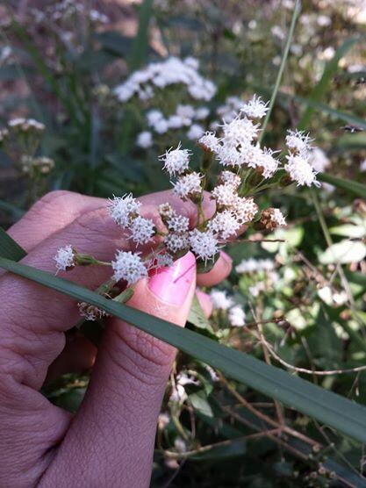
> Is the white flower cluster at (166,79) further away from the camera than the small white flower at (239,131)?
Yes.
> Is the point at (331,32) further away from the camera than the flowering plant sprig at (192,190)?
Yes.
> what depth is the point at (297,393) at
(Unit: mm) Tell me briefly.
The camera sees the point at (297,393) at a depth of 211mm.
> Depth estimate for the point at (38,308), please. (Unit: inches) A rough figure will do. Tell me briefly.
The distance between the lens and the point at (38,308) is 10in.
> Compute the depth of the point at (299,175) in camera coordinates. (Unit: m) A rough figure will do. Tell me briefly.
The point at (299,175) appears at a camera distance of 0.24m.
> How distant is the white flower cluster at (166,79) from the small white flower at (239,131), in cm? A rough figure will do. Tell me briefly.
From the small white flower at (239,131) to the white flower cluster at (166,79) it is 18cm.
